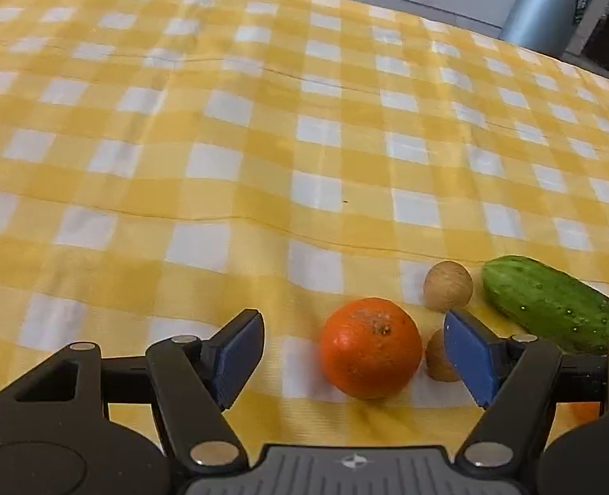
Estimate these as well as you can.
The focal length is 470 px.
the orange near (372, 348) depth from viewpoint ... 18.2 cm
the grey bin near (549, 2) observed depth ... 123.5 cm
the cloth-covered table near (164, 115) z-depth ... 28.5 cm
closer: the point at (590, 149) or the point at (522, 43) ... the point at (590, 149)
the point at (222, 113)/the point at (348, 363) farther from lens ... the point at (222, 113)
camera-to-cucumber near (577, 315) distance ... 21.0 cm
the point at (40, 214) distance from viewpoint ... 22.5 cm
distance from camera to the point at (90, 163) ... 25.4 cm
